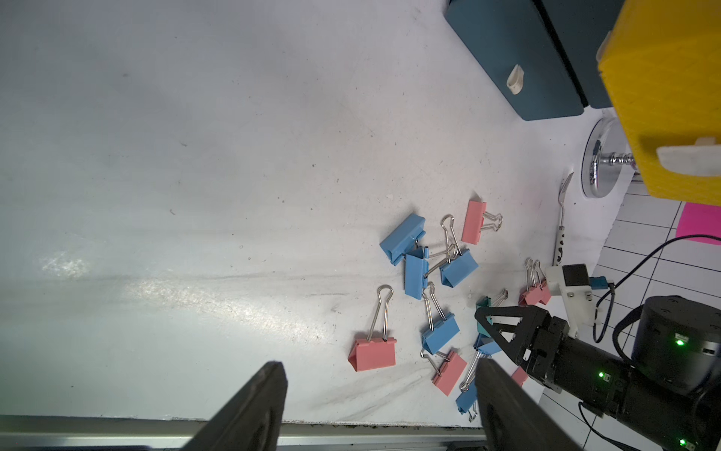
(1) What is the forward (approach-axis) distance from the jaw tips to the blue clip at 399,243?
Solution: ~16.0 centimeters
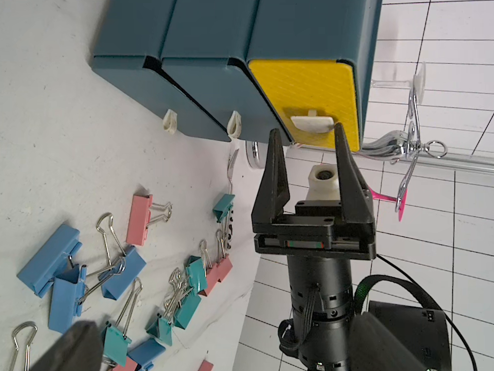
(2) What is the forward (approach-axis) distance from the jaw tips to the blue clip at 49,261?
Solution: ~13.8 centimeters
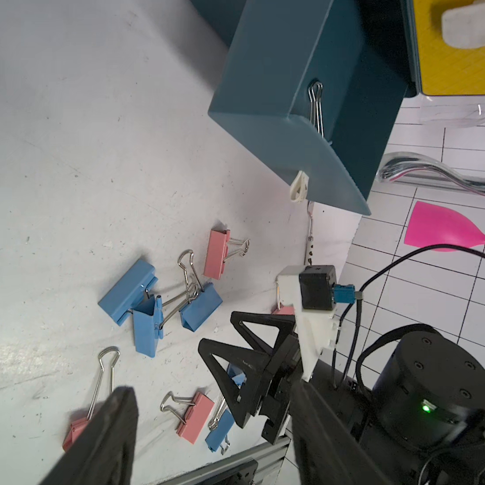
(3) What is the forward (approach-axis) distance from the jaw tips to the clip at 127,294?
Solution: ~13.8 centimeters
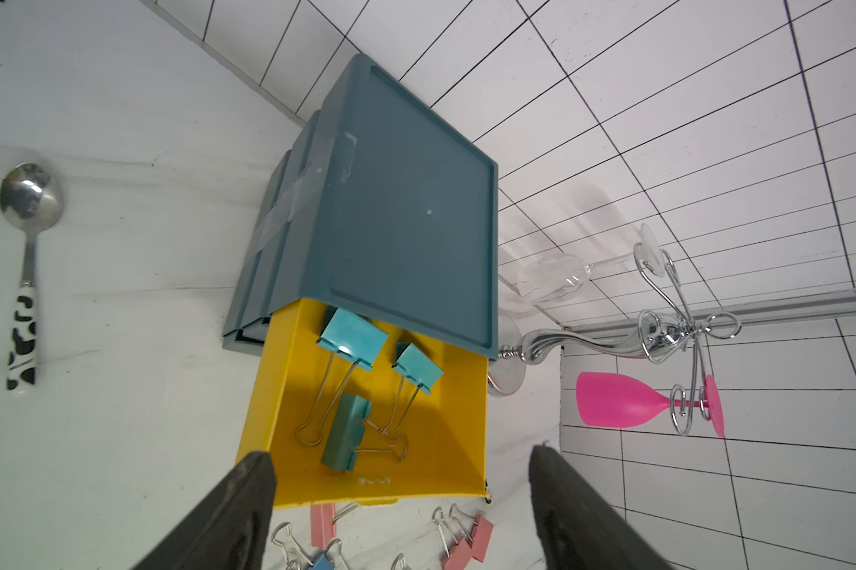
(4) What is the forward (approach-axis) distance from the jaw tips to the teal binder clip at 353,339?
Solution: ~15.3 centimeters
